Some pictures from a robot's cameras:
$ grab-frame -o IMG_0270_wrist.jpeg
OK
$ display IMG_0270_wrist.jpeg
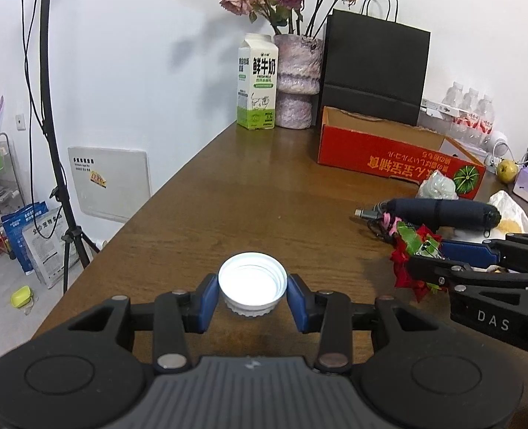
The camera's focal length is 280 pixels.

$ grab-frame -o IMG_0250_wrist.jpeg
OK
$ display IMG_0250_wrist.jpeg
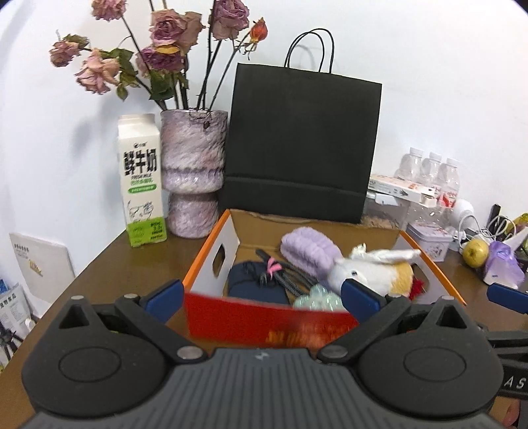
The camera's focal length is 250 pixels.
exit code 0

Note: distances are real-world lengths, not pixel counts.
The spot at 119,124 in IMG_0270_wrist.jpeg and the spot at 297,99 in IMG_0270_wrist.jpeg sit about 64.3 cm from each other.
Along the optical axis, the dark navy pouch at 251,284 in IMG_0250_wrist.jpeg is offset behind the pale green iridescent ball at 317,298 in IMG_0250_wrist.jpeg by 4.4 cm.
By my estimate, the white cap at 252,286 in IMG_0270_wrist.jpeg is 15.1 cm from the camera.
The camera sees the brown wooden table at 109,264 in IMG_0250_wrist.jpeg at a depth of 35.0 cm.
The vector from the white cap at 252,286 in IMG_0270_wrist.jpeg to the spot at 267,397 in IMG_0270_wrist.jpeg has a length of 10.3 cm.
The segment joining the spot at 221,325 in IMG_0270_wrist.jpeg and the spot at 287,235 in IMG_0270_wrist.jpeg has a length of 12.8 cm.
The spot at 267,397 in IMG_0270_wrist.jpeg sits 4.8 cm from the camera.
